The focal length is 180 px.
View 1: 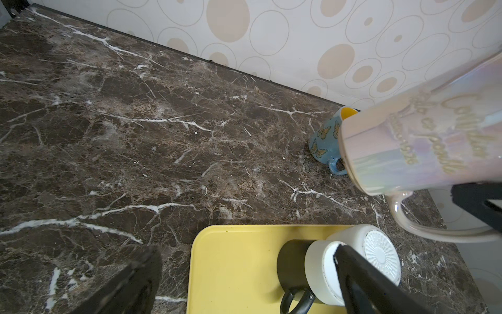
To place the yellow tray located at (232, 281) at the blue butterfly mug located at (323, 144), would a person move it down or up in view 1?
up
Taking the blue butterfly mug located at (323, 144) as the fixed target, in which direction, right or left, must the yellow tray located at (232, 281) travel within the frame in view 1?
right
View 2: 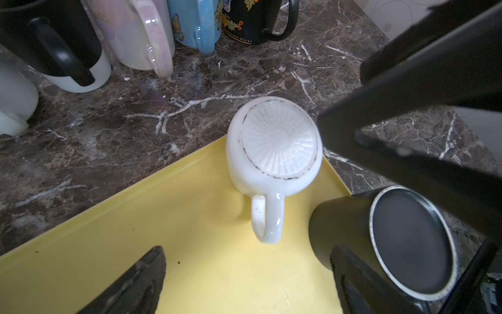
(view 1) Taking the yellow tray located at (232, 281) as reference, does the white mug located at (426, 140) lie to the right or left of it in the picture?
right
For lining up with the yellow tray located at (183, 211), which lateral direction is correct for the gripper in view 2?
left
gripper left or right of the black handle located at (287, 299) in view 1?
left
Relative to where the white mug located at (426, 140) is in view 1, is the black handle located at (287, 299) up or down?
down
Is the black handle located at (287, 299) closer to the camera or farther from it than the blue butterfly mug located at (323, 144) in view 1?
closer
